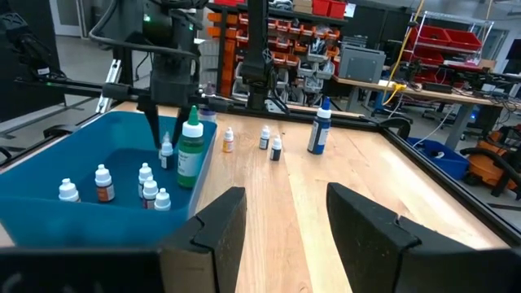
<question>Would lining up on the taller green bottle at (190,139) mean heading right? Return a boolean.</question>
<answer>false</answer>
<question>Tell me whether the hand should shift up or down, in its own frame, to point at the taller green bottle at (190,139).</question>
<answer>For pointing at the taller green bottle at (190,139), the required vertical shift in the tool frame is down.</answer>
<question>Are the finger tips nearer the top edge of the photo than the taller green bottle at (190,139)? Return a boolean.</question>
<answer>False.</answer>
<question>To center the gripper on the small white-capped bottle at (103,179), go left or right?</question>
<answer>Horizontally, the small white-capped bottle at (103,179) is offset from the gripper to the left.</answer>
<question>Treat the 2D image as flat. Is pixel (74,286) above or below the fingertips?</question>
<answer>In the 2D image, pixel (74,286) is below the fingertips.</answer>
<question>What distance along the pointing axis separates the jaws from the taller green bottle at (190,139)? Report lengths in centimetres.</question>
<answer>In the gripper's forward direction, the gap from the tips to the taller green bottle at (190,139) measures 23.0 cm.</answer>
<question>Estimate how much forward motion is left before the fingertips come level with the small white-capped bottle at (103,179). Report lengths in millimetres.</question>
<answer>Looking down the gripper's axis, the fingertips are behind the small white-capped bottle at (103,179) by 182 mm.</answer>
